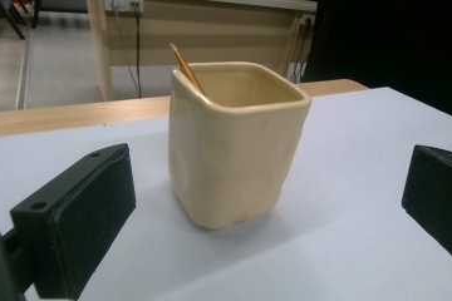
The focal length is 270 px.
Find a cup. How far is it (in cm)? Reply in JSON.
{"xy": [234, 141], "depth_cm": 16.6}
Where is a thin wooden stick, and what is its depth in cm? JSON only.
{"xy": [187, 69], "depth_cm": 19.1}
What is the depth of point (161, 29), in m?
1.398
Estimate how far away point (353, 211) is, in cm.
26.6
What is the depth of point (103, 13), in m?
1.242
